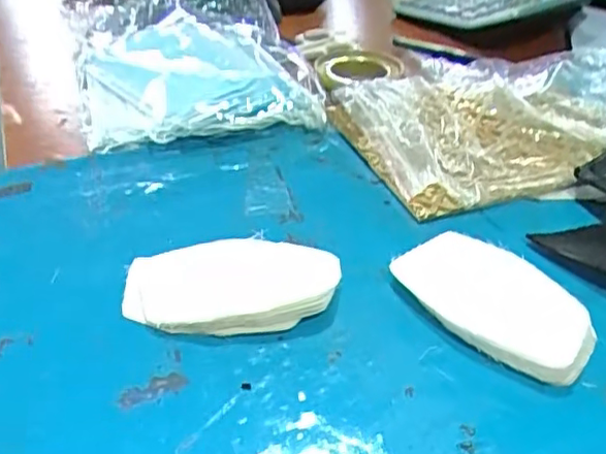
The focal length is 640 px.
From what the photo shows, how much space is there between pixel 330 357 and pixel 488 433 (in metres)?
0.074

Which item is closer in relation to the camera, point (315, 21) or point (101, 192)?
point (101, 192)

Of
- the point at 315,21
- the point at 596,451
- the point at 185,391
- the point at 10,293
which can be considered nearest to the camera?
the point at 596,451

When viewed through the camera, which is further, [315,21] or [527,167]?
[315,21]

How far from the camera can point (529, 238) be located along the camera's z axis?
35.3 centimetres

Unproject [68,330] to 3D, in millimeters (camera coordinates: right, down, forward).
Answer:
(-110, 49, 307)

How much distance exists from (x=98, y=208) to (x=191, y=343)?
13.4 cm

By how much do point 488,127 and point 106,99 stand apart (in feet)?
0.944

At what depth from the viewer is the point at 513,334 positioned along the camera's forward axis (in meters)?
0.282

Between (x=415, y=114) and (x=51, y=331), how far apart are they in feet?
0.876

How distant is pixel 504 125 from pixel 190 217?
0.240m

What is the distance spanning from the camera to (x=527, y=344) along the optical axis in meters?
0.278

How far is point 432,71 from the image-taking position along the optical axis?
0.511 m

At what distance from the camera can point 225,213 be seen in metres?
0.382

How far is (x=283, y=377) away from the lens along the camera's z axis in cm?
27.6

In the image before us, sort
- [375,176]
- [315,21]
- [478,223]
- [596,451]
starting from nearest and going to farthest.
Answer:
[596,451] < [478,223] < [375,176] < [315,21]

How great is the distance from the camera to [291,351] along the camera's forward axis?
29.0 cm

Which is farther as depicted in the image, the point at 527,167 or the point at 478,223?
the point at 527,167

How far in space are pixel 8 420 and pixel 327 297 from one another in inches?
5.63

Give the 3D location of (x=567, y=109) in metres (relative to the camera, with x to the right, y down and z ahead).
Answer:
(0.202, -0.090, 0.482)

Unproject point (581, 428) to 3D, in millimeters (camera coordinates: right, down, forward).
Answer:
(113, 82, 254)

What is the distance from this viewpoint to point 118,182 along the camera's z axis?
40.9 centimetres

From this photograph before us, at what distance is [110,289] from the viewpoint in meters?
0.329
